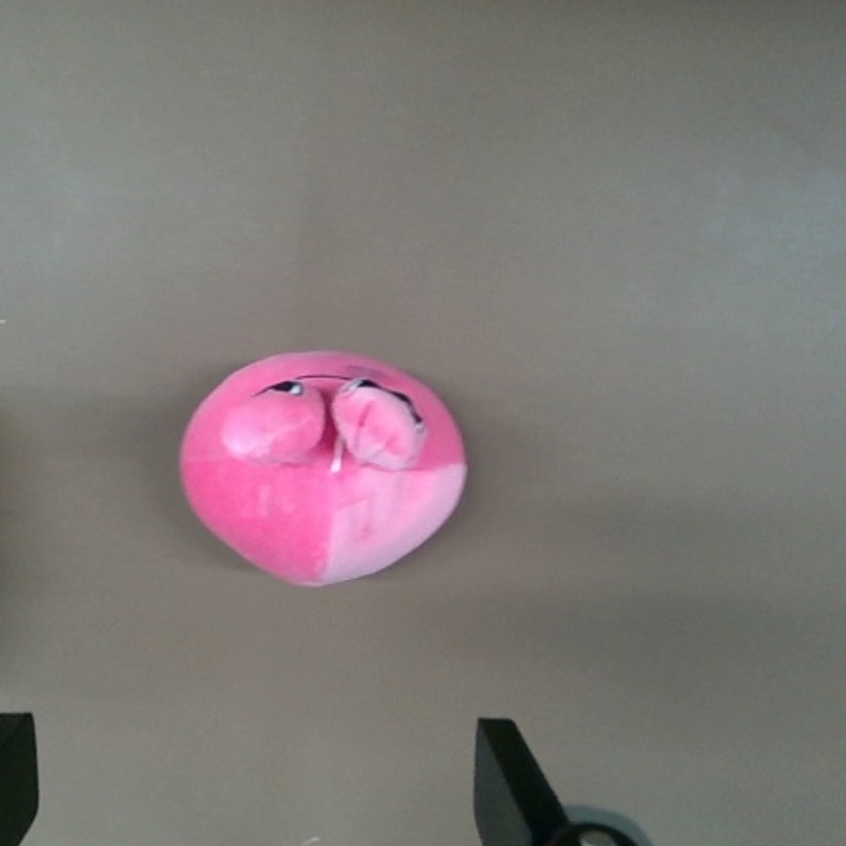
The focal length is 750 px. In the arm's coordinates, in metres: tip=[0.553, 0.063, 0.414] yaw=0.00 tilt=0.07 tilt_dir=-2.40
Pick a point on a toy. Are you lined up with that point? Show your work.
Toy: at (322, 461)
Where the gripper would land: (315, 489)
Gap right in the picture ≈ 0.005 m
Gap up in the picture ≈ 0.017 m
Picture right, in the arm's axes = (cos(yaw), sin(yaw)) = (cos(0.00), sin(0.00)) = (1.000, 0.000)
Picture up, in the arm's axes = (-sin(yaw), cos(yaw)) = (0.000, 1.000)
Move = gap right × picture right + gap up × picture up = 0.005 × (1.000, 0.000) + 0.017 × (0.000, 1.000) = (0.005, 0.017) m
New position = tip + move = (0.553, 0.063) + (0.005, 0.017) = (0.558, 0.080) m
Distance to move = √(0.005² + 0.017²) = 0.018 m
Lined up (within 0.02 m)? 0.018 < 0.02, so yes
